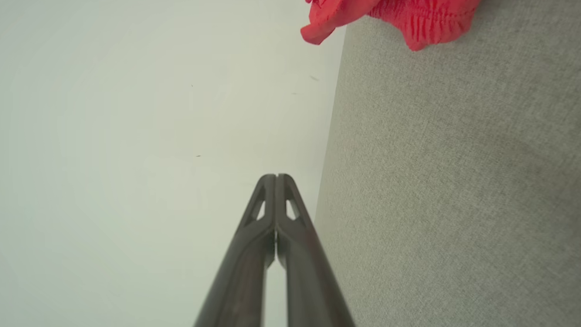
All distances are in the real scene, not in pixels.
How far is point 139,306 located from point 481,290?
0.88 metres

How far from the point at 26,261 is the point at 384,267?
2.729ft

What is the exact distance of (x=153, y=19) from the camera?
1.482 feet

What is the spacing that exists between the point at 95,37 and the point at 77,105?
0.13 metres

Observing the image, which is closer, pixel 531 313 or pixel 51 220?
pixel 531 313

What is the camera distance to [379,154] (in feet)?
0.84

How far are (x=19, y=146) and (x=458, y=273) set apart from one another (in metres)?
0.71

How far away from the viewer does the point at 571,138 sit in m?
0.11

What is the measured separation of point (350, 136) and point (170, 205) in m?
0.46

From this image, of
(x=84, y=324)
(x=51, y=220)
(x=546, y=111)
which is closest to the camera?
(x=546, y=111)

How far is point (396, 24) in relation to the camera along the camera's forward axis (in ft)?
0.51

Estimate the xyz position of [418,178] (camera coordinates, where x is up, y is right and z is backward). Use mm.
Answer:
(-10, 87, -198)

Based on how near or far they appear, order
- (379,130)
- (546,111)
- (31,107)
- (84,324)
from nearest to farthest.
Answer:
(546,111) < (379,130) < (31,107) < (84,324)

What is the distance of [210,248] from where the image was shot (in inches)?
28.02

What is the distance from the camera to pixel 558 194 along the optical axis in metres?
0.11

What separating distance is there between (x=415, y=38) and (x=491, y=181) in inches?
3.19

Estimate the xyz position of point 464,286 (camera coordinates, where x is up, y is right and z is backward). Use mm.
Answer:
(-68, 96, -161)

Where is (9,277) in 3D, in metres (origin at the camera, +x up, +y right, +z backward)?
(-0.283, -0.693, -0.676)

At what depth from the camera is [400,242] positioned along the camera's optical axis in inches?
8.80

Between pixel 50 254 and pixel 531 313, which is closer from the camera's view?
pixel 531 313

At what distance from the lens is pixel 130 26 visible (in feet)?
1.48

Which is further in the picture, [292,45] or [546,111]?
[292,45]

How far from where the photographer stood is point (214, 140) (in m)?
0.57
